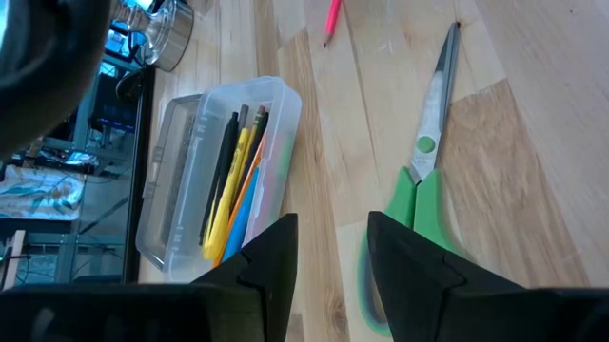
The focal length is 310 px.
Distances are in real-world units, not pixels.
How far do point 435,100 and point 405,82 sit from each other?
29mm

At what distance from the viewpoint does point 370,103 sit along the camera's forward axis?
23.3 centimetres

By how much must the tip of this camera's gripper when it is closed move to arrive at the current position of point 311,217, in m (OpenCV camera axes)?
(-0.006, 0.016, 0.144)

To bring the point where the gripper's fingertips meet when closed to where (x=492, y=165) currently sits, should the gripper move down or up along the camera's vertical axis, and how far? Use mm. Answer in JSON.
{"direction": "up", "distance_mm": 24}

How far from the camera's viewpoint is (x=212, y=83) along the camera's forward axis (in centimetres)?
43.0

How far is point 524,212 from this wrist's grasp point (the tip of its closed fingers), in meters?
0.109

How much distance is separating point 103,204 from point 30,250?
755 millimetres

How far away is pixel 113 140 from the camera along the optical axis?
3.304 m

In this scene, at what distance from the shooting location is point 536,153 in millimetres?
155

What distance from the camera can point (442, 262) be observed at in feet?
0.222

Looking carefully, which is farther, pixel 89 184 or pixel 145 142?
pixel 89 184

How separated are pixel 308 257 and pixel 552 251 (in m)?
0.157

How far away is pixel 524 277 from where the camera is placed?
0.149m

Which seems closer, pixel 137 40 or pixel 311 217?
pixel 311 217

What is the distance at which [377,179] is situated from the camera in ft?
0.712

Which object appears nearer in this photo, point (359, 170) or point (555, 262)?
point (555, 262)

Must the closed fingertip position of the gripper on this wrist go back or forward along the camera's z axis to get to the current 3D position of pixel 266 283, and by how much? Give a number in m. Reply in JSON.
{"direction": "back", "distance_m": 0.049}

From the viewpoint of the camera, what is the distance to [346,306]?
21.4 centimetres

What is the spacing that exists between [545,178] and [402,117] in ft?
0.295

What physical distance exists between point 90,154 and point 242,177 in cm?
362.5

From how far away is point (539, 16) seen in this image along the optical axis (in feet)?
0.542

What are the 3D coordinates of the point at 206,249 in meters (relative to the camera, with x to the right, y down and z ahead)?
(-0.100, 0.076, 0.307)

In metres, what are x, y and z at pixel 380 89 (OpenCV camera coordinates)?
(0.055, -0.063, 0.229)

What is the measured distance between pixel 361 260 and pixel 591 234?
122 mm

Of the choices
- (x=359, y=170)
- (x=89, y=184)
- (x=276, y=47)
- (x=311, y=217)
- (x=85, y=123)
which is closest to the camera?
(x=359, y=170)

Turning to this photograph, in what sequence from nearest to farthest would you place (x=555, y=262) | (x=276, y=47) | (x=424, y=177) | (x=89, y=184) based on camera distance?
(x=555, y=262), (x=424, y=177), (x=276, y=47), (x=89, y=184)

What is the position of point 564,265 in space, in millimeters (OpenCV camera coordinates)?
(118, 42, 139)
